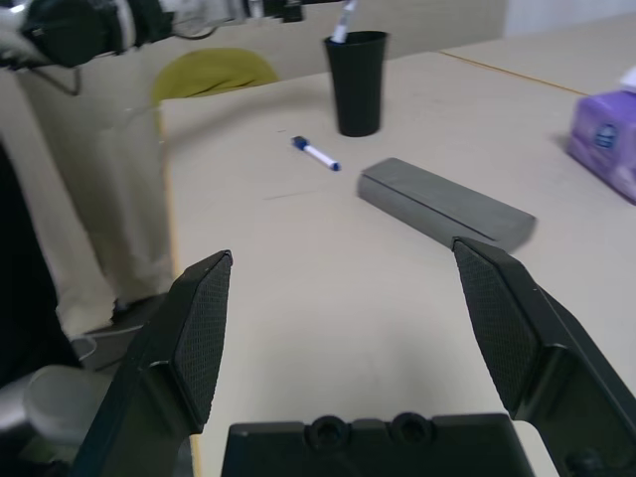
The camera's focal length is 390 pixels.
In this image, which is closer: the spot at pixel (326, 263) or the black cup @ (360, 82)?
The spot at pixel (326, 263)

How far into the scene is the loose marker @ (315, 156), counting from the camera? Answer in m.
About 0.488m

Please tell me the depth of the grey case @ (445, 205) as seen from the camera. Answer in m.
About 0.330m

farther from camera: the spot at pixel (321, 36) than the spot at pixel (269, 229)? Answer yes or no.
Yes

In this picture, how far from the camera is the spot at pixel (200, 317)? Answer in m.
About 0.099m

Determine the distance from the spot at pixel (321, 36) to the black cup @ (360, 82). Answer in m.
About 0.698m

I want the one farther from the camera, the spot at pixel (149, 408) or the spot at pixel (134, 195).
The spot at pixel (134, 195)

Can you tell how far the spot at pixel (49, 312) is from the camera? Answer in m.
About 0.730m

